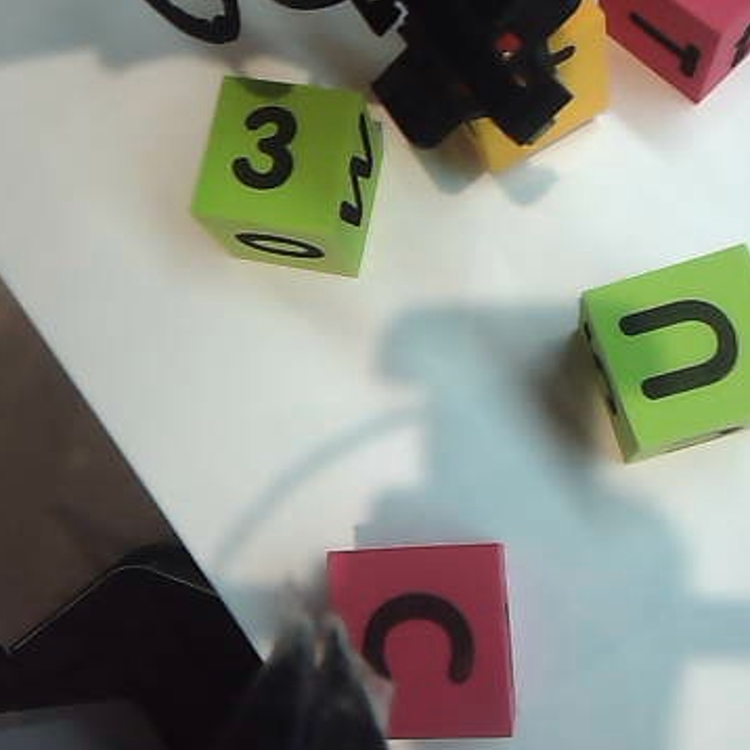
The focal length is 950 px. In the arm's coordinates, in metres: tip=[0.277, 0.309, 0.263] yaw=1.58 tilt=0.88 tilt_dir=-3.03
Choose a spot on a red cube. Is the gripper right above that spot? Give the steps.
Red cube: pixel (422, 610)
Going straight down, the gripper lands at: (455, 618)
Error right in the image ≈ -0.009 m
Error up in the image ≈ 0.001 m
Image right, in the arm's axes = (cos(yaw), sin(yaw)) = (cos(1.58), sin(1.58)) = (-0.009, 1.000)
Image up, in the arm's axes = (-sin(yaw), cos(yaw)) = (-1.000, -0.009)
Move = error right · image right + error up · image up = -0.009 · (-0.009, 1.000) + 0.001 · (-1.000, -0.009) = (-0.001, -0.009) m
Target = tip + move = (0.277, 0.309) + (-0.001, -0.009) = (0.276, 0.300) m
Distance to move = √((-0.001)² + (-0.009)²) = 0.009 m
Lined up (within 0.02 m)? 0.009 < 0.02, so yes
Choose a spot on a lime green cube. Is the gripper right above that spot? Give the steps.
Lime green cube: pixel (288, 185)
Going straight down, the gripper lands at: (455, 618)
Error right in the image ≈ -0.055 m
Error up in the image ≈ 0.133 m
Image right, in the arm's axes = (cos(yaw), sin(yaw)) = (cos(1.58), sin(1.58)) = (-0.009, 1.000)
Image up, in the arm's axes = (-sin(yaw), cos(yaw)) = (-1.000, -0.009)
Move = error right · image right + error up · image up = -0.055 · (-0.009, 1.000) + 0.133 · (-1.000, -0.009) = (-0.133, -0.056) m
Target = tip + move = (0.277, 0.309) + (-0.133, -0.056) = (0.144, 0.253) m
Distance to move = √((-0.133)² + (-0.056)²) = 0.144 m
Lined up (within 0.02 m)? 0.144 ≥ 0.02, so no
